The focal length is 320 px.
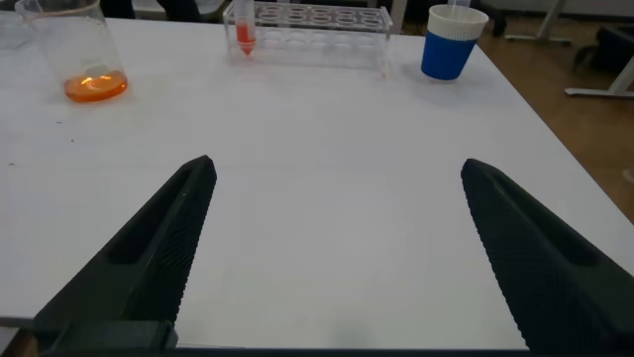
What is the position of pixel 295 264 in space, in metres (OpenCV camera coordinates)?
(-0.015, 0.065, 0.255)

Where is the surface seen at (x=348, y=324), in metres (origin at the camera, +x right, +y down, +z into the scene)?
(0.024, 0.099, 0.224)

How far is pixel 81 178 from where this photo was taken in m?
0.311

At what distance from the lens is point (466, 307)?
23.6 cm

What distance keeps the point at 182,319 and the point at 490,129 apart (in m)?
0.397

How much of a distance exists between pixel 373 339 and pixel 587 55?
126.61 inches

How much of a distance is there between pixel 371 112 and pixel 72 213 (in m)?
0.340

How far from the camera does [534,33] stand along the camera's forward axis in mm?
2833

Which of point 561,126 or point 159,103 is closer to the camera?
point 159,103

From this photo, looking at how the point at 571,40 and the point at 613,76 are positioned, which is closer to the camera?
the point at 613,76

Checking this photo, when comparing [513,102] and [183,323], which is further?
[513,102]

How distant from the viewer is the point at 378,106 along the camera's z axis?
0.429m

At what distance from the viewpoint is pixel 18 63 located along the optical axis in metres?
0.470

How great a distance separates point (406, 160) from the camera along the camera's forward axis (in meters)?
0.353

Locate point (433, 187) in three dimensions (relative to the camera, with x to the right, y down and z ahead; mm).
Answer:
(120, 6, 323)

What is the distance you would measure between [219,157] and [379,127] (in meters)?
0.193

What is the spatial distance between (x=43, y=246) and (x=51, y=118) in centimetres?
20.0

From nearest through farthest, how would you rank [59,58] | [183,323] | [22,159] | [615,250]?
1. [183,323]
2. [615,250]
3. [22,159]
4. [59,58]

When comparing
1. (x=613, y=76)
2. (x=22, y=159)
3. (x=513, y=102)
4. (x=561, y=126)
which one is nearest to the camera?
(x=22, y=159)

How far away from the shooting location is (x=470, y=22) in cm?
41.2

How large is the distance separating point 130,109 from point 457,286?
1.346ft

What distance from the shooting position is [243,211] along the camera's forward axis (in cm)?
29.1

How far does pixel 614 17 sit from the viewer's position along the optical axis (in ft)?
10.473
